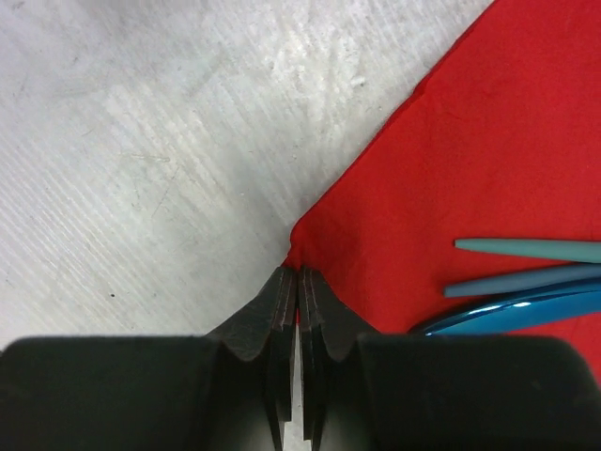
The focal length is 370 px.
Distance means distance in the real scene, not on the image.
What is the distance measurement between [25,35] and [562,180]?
0.664 ft

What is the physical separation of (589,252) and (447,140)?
0.245 feet

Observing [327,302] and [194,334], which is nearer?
[327,302]

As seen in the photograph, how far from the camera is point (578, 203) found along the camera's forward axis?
0.145m

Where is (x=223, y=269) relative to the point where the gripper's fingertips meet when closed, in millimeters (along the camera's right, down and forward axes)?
(-27, -1, 1)

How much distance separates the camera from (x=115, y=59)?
0.417 feet

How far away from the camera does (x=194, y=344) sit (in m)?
0.033

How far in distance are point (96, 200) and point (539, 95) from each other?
171 mm

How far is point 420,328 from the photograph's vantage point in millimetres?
156

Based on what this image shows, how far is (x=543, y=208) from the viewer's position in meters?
0.147

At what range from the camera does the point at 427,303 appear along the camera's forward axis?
0.512 ft

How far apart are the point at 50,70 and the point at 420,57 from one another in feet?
0.428

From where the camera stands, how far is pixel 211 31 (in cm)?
12.6

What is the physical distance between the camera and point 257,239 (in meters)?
0.147

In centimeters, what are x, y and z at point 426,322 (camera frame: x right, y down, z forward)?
(5.4, 4.2, 15.6)

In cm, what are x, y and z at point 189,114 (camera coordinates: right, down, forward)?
(-4.0, -4.0, 13.3)

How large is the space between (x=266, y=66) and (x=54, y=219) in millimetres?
99

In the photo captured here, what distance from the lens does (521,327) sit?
6.02 inches

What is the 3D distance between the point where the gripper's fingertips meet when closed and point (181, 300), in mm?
47

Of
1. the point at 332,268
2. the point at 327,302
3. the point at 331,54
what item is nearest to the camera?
the point at 327,302

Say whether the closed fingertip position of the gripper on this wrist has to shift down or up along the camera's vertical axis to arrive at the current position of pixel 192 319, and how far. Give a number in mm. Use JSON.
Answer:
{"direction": "down", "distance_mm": 21}

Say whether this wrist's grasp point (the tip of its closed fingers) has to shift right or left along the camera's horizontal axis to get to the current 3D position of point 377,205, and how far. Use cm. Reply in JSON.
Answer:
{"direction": "right", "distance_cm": 3.4}

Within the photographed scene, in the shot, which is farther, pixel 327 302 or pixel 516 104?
pixel 516 104

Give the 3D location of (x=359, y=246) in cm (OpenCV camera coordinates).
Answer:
(2.4, 0.9, 14.9)

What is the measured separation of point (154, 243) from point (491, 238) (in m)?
0.136

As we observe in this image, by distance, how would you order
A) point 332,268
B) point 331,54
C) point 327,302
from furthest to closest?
1. point 332,268
2. point 331,54
3. point 327,302

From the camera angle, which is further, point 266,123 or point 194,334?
point 194,334
